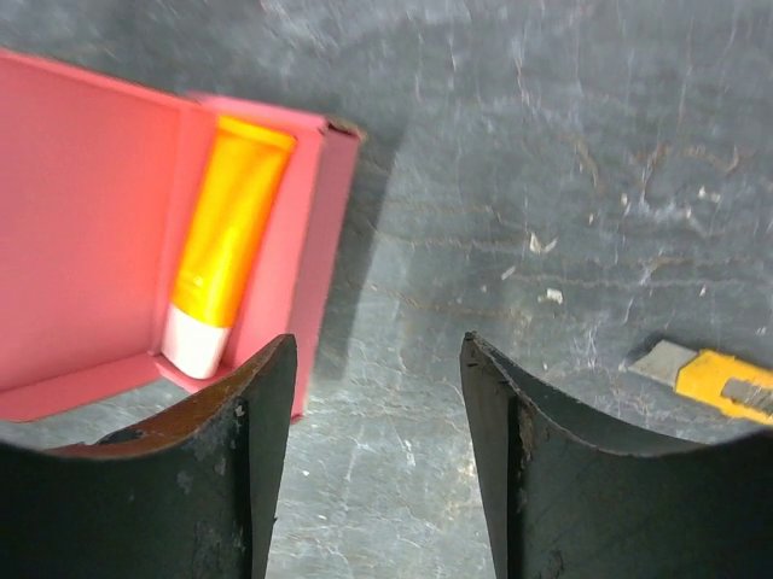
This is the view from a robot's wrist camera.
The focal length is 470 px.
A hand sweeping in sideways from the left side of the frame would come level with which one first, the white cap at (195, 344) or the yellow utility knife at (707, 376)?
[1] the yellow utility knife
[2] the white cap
[2]
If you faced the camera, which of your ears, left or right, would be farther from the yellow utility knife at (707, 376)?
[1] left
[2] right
[2]
